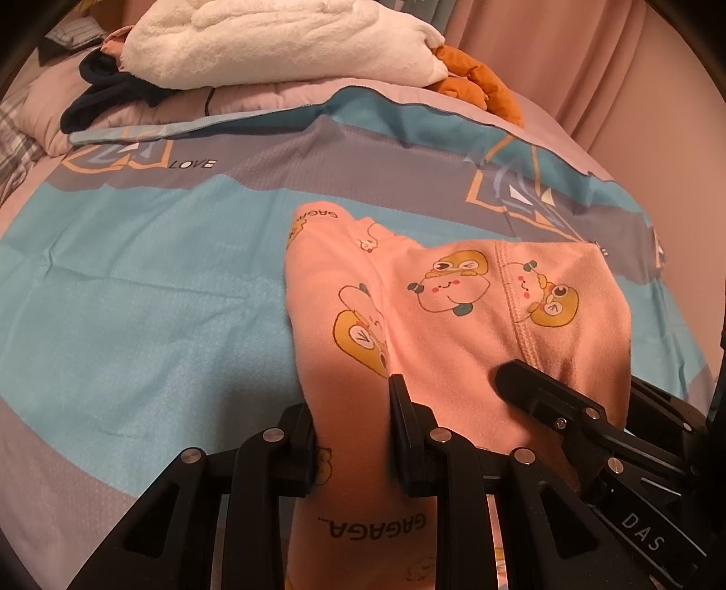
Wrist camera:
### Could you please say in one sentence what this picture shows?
Black gripper jaws are holding up a piece of peach-pink fabric with cartoon prints above a bed covered in blue and grey.

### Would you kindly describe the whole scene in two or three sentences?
A black gripper holds a peach-pink cloth item printed with cartoon characters over a surface covered with a blue and grey sheet. Behind it are a fluffy white bundle, something puffy and orange, and some dark fabric. A pinkish curtain and a plain wall are visible at the upper right.

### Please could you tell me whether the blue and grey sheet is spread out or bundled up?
Spread out

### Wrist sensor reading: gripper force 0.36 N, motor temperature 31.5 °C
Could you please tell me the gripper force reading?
The gripper force reading is 0.36 N.

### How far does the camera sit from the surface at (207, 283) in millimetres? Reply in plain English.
Its depth is about 159 mm.

